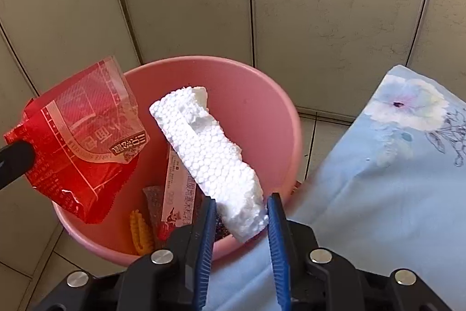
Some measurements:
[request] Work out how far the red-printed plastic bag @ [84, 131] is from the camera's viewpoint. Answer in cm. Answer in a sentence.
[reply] The red-printed plastic bag @ [84, 131] is at a depth of 15.8 cm.
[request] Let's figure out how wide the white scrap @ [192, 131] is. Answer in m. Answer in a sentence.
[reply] The width across the white scrap @ [192, 131] works out to 0.027 m.
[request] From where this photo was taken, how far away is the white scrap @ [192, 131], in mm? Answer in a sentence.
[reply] From the viewpoint of this photo, the white scrap @ [192, 131] is 150 mm away.
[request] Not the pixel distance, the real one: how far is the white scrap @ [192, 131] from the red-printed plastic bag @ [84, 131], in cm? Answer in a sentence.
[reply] The segment joining the white scrap @ [192, 131] and the red-printed plastic bag @ [84, 131] has a length of 7.2 cm.
